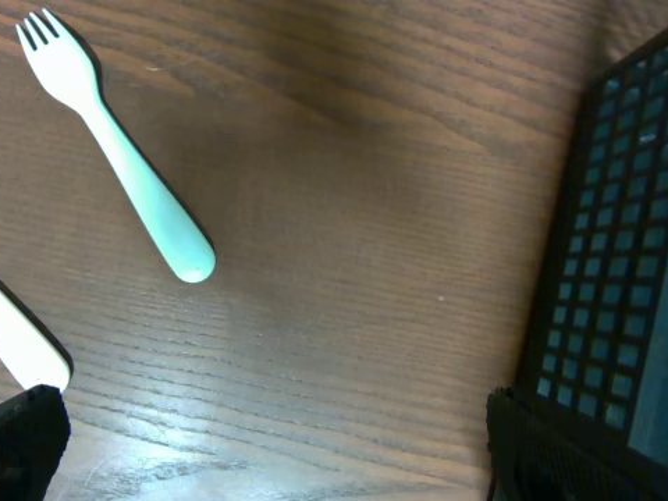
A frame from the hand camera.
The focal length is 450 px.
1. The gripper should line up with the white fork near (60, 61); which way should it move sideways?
left
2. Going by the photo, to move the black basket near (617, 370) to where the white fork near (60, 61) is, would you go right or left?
left
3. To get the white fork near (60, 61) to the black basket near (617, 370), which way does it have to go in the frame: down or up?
down
